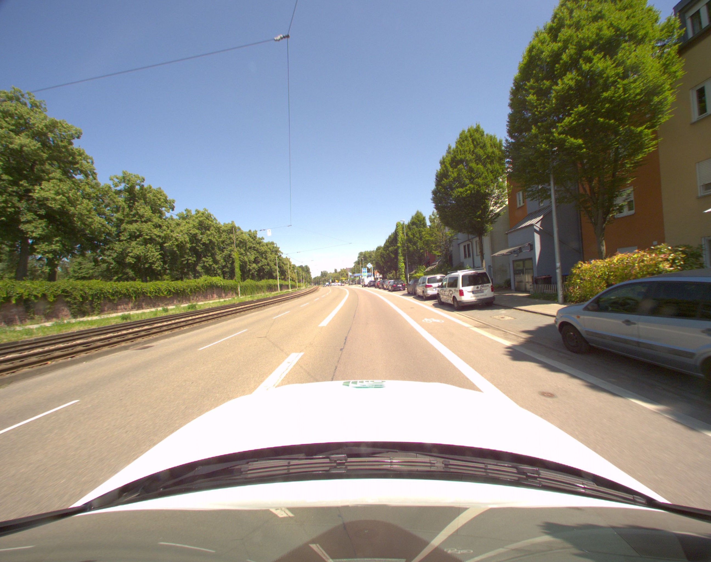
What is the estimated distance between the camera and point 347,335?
7.68 m

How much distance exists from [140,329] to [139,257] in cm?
2006

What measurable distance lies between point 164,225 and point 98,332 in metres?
23.2

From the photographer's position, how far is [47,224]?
20551mm

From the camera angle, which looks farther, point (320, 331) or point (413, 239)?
point (413, 239)

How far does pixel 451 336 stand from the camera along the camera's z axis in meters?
7.31

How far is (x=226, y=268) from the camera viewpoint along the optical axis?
55.6 meters

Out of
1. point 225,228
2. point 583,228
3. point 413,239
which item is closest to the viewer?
point 583,228

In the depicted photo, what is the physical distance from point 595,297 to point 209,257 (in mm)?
49635

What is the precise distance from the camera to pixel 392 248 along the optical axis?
4967 cm

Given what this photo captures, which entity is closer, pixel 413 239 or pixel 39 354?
pixel 39 354

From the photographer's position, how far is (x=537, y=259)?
15176 millimetres

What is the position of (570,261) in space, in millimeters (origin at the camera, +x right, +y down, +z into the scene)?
(11906, -1001, 15101)

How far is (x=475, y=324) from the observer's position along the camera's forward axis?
30.2ft

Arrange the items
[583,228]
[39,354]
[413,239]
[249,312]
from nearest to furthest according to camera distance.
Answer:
[39,354] → [583,228] → [249,312] → [413,239]

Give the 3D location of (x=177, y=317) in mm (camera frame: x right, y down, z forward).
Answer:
(-12738, 2590, 18501)

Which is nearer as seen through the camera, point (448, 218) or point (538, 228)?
point (538, 228)

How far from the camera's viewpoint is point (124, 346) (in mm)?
9105

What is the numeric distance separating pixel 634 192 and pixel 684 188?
6.28 ft

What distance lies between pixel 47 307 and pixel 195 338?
58.4 ft

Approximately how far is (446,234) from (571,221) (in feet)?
43.4

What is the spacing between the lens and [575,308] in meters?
5.29

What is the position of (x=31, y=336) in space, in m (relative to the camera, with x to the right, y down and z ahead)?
(-14.26, 2.42, 11.52)
